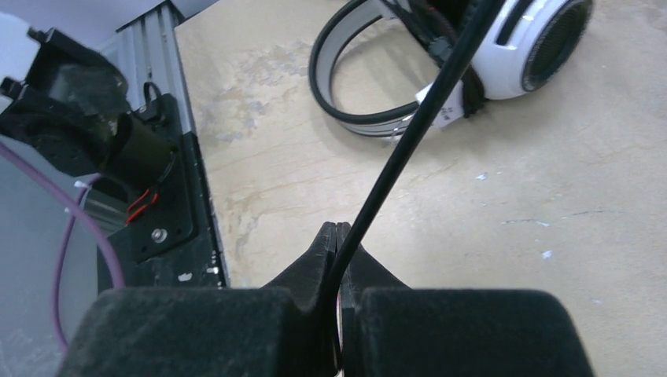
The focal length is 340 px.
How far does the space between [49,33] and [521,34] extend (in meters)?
0.323

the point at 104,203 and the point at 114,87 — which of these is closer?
the point at 114,87

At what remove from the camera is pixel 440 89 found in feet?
0.216

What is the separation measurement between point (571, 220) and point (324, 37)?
0.259 meters

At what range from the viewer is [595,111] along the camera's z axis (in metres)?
0.259

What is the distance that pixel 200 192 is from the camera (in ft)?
1.131

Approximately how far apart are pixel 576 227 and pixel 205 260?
298 mm

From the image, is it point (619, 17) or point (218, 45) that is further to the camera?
point (218, 45)

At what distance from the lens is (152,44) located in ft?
1.573

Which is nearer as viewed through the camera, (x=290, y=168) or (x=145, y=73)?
(x=290, y=168)

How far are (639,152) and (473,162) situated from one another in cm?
11.0

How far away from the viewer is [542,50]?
219 millimetres

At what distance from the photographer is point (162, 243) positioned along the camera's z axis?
32.2 centimetres

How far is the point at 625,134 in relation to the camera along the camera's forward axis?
0.245 meters

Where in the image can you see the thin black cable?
(409, 133)

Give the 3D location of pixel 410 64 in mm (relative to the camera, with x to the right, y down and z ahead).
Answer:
(68, -125, 329)

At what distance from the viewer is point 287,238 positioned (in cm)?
29.8

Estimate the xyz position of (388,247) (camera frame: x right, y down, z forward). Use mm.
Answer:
(38, 41, 267)
